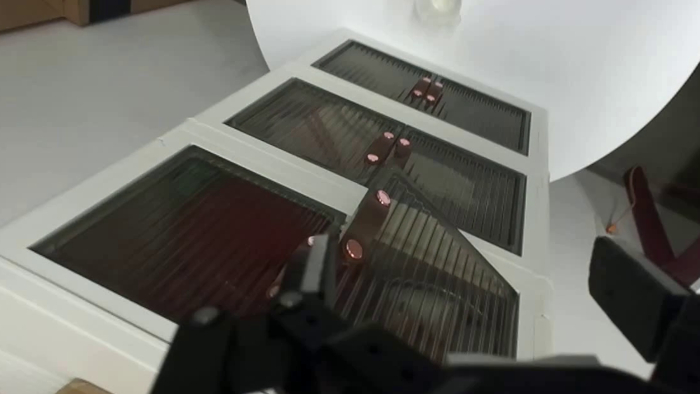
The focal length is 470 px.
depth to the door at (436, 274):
47.2 cm
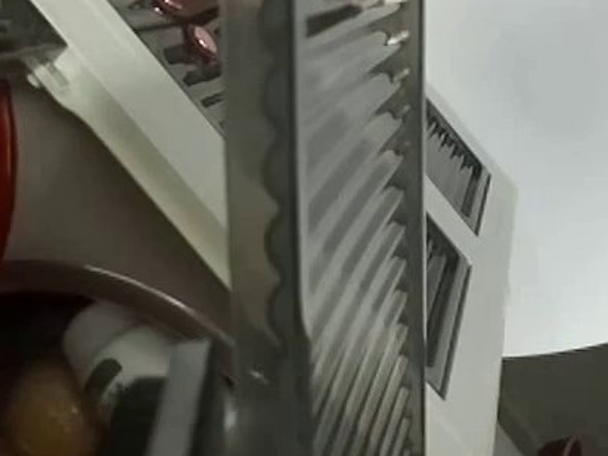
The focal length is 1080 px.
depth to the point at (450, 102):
95.8 cm
